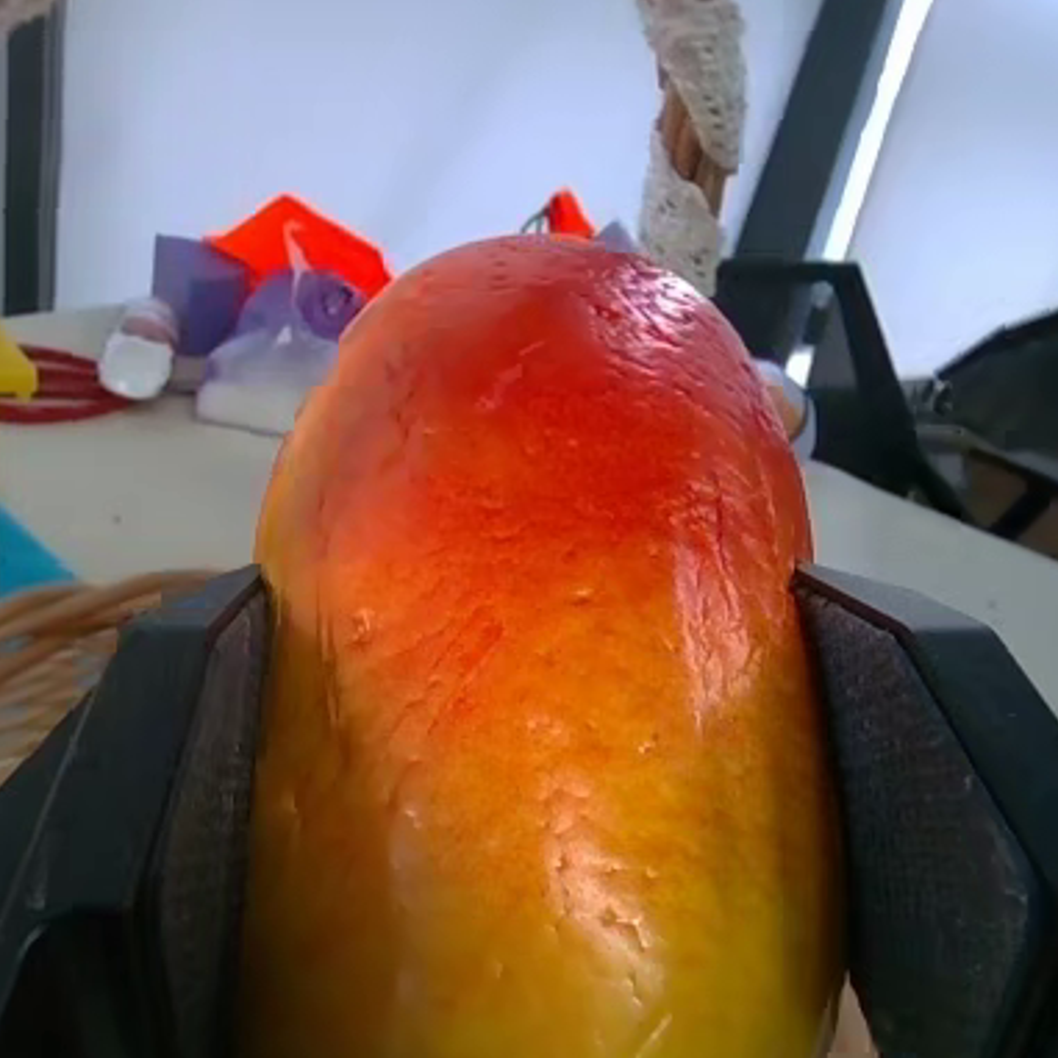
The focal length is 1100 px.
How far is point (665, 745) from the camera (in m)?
0.078
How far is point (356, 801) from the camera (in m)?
0.077
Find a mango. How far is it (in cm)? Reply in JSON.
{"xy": [542, 914], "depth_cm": 7.1}
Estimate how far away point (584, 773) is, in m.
0.076
